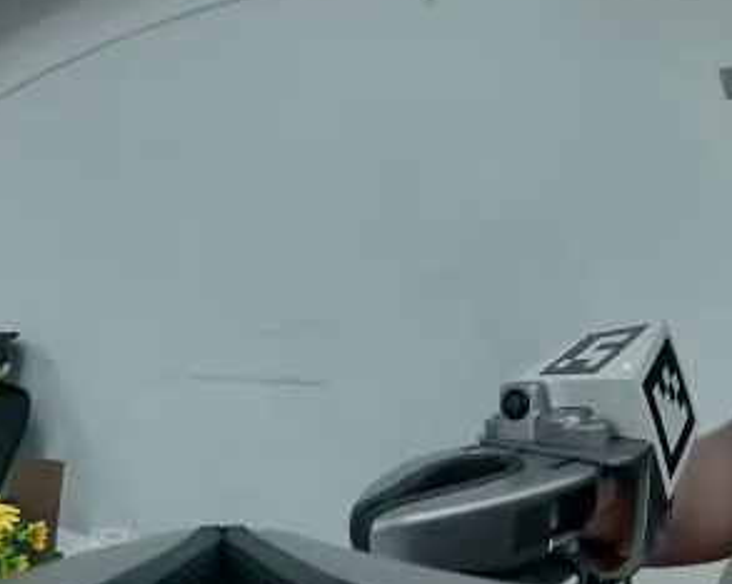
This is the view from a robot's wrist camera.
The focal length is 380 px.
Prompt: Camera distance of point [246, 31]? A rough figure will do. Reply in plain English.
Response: Estimated at 944 mm.

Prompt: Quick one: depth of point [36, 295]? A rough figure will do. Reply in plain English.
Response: Roughly 772 mm from the viewpoint.

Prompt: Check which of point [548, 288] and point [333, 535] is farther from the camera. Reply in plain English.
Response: Point [548, 288] is further away.

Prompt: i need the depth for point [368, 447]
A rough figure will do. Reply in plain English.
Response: The camera is 671 mm from point [368, 447].

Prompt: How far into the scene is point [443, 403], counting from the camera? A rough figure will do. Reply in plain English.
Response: Looks like 693 mm.

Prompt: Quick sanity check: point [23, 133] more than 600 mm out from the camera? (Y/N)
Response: Y.

